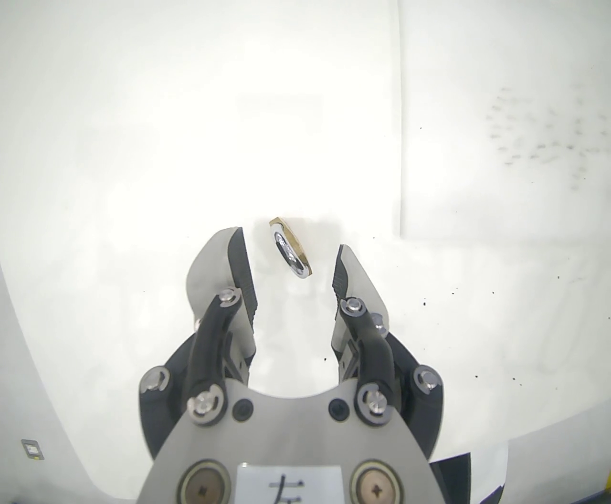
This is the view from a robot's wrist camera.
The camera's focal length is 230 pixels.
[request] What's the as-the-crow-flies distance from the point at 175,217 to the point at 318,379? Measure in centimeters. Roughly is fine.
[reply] 18 cm
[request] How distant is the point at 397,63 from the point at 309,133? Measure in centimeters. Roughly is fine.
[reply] 8 cm
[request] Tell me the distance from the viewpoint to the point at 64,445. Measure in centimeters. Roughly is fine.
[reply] 21 cm
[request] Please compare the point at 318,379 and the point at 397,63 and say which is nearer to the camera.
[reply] the point at 397,63
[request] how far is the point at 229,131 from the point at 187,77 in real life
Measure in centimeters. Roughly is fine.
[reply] 5 cm
